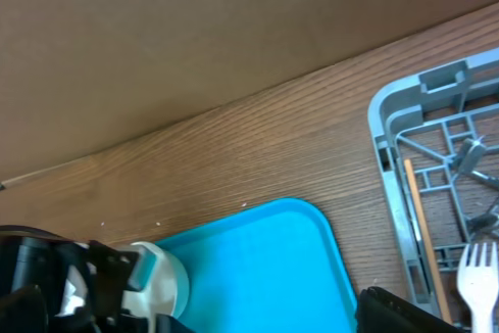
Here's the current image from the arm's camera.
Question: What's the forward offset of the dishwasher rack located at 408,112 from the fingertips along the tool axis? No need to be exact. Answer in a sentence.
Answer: The forward offset of the dishwasher rack located at 408,112 from the gripper's fingertips along the gripper's pointing direction is 22 centimetres.

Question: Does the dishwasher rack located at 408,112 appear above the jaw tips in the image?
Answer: Yes.

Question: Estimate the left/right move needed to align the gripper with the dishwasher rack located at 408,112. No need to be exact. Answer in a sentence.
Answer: In the left-right direction, the dishwasher rack located at 408,112 is displaced from the claw by 18 centimetres to the right.

